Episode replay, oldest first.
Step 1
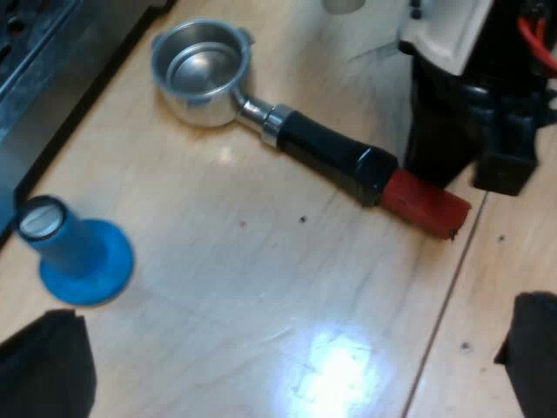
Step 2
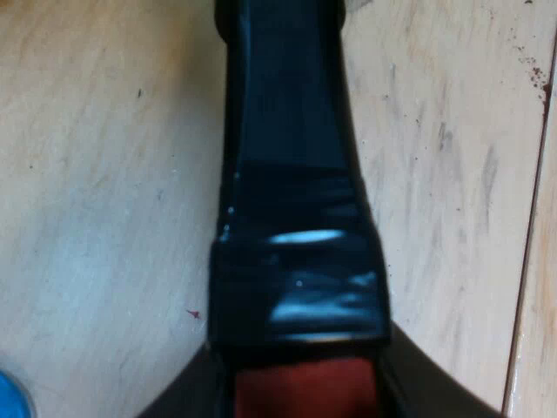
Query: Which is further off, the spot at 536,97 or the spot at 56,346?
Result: spot at 536,97
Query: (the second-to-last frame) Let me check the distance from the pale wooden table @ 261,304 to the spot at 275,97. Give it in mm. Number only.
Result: 140
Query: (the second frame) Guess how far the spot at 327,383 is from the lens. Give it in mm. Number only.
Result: 84
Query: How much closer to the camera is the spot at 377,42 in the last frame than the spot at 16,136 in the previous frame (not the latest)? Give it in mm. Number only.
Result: 41
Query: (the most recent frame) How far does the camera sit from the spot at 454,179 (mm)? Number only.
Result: 228
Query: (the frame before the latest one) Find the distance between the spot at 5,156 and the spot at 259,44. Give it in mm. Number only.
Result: 180
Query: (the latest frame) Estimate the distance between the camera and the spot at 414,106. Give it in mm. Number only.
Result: 236
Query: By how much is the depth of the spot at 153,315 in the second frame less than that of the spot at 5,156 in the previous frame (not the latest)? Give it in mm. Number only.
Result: 78
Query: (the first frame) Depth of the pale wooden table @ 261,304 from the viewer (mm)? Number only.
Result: 299
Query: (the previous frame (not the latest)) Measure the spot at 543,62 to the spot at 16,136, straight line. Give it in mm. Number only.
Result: 258
